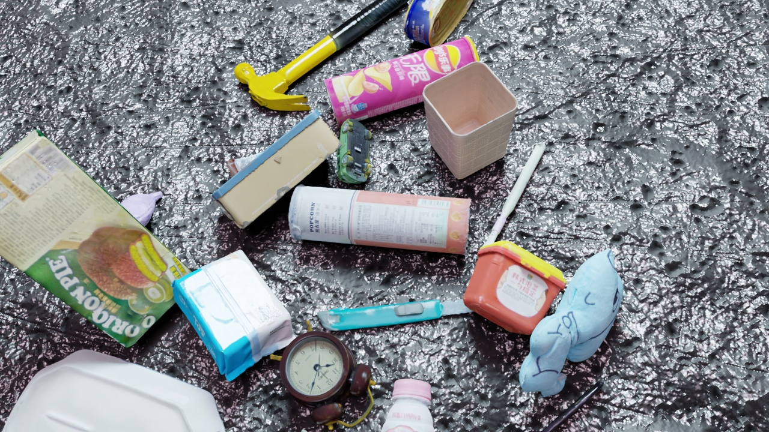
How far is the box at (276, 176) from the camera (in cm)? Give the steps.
Opposite edges: (225, 213), (328, 127)
True size across the line of sight ≈ 17.2 cm
Size in pixels = sqrt((328 - 225)^2 + (213 - 127)^2) = 134 px
Focal length ≈ 550 px
Distance from the camera = focal length * true size / size in pixels = 550 * 17.2 / 134 = 70.6 cm
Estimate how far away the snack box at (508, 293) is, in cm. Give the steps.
Opposite edges: (477, 253), (555, 298)
True size across the line of sight ≈ 9.9 cm
Size in pixels = sqrt((555 - 477)^2 + (298 - 253)^2) = 90 px
Distance from the camera = focal length * true size / size in pixels = 550 * 9.9 / 90 = 60.5 cm
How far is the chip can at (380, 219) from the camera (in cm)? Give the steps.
Opposite edges: (289, 210), (468, 226)
True size across the line of sight ≈ 22.0 cm
Size in pixels = sqrt((468 - 289)^2 + (226 - 210)^2) = 180 px
Distance from the camera = focal length * true size / size in pixels = 550 * 22.0 / 180 = 67.2 cm
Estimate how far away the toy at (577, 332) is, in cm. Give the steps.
Opposite edges: (614, 256), (520, 385)
True size across the line of sight ≈ 16.8 cm
Size in pixels = sqrt((614 - 520)^2 + (385 - 256)^2) = 160 px
Distance from the camera = focal length * true size / size in pixels = 550 * 16.8 / 160 = 57.8 cm
